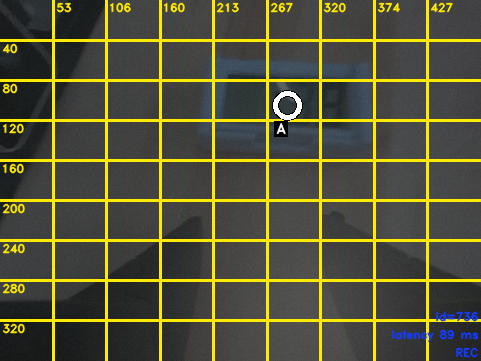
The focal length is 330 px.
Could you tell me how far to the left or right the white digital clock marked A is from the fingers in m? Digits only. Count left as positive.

-0.009

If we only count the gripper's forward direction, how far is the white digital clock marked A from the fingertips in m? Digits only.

0.032

